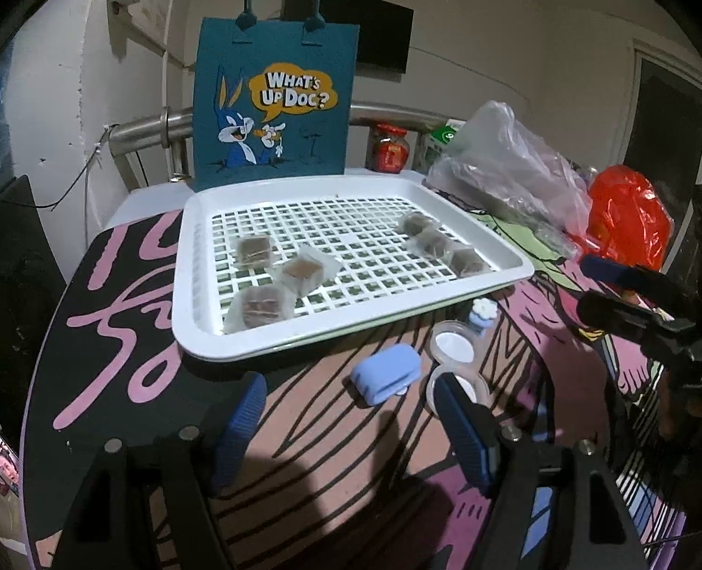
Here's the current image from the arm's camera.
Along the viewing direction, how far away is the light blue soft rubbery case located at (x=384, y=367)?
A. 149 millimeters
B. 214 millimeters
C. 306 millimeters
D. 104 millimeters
A.
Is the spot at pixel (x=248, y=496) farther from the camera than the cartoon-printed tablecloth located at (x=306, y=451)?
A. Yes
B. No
B.
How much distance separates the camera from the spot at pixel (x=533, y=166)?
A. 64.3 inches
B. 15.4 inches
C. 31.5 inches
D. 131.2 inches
B.
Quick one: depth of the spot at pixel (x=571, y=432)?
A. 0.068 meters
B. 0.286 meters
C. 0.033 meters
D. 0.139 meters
D.
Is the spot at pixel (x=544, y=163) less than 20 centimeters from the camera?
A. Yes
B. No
B.
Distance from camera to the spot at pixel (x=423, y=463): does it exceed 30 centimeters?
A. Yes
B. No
B.
